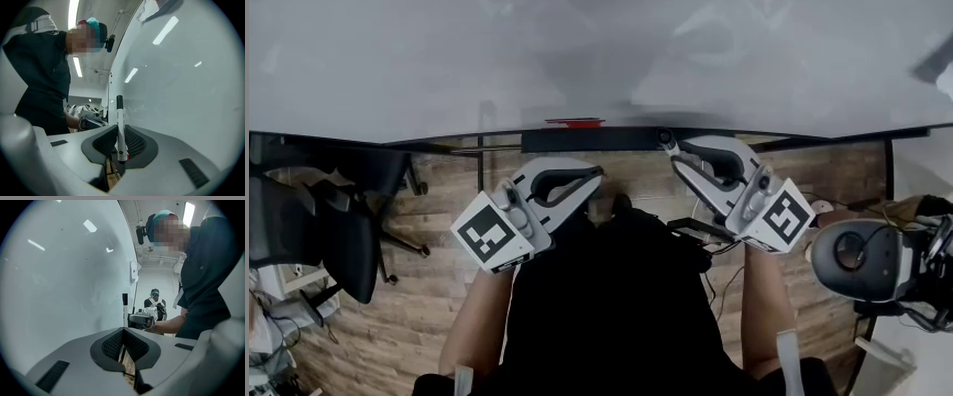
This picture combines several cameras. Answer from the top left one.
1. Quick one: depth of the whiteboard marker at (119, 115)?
12.4 cm
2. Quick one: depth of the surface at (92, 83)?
343.5 cm
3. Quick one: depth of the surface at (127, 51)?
27.4 cm
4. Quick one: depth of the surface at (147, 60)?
14.3 cm
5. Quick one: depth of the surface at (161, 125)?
9.9 cm
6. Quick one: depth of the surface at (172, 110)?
8.2 cm
